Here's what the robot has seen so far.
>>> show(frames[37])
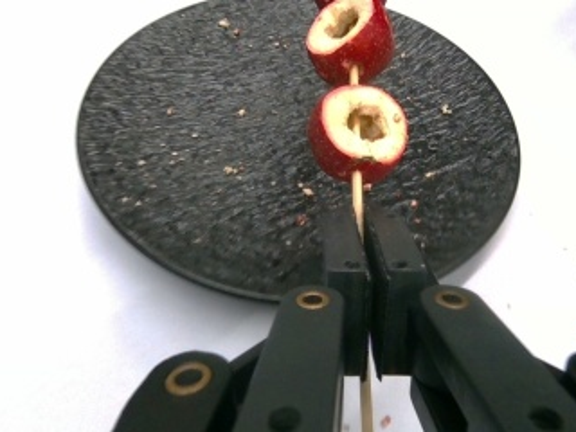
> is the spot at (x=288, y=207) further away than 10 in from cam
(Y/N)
N.
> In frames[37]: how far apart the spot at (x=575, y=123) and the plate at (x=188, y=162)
8.9 in.
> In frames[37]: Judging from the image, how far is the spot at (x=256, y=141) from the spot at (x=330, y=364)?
5.9 in.
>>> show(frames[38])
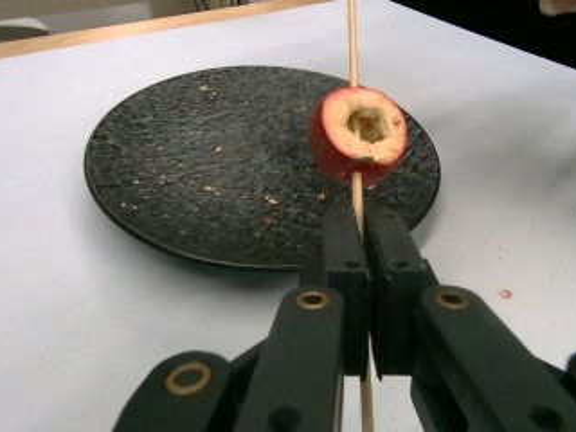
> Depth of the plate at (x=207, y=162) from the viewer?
9.5 in.
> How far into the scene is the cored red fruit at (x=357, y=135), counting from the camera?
3.7 in.
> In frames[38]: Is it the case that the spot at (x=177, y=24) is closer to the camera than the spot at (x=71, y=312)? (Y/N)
N.
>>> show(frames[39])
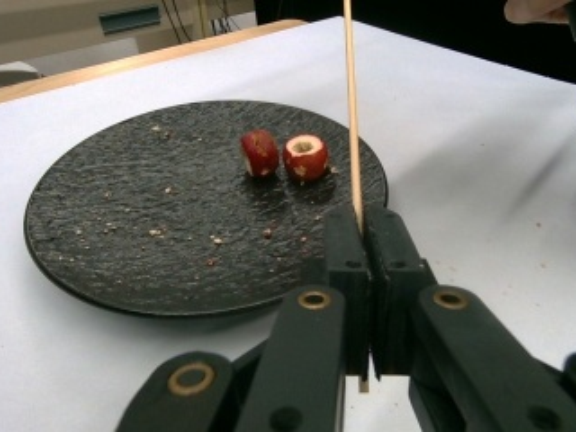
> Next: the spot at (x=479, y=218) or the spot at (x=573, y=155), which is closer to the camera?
The spot at (x=479, y=218).
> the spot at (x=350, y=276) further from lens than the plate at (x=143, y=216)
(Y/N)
N.
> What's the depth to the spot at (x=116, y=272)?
7.7 in.
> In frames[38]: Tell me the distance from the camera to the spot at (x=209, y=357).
2.5 in.
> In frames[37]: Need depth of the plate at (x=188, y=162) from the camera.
7.1 in.
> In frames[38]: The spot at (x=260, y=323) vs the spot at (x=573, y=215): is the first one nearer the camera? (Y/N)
Y.
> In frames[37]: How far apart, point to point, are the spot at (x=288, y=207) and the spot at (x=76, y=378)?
3.9 in.
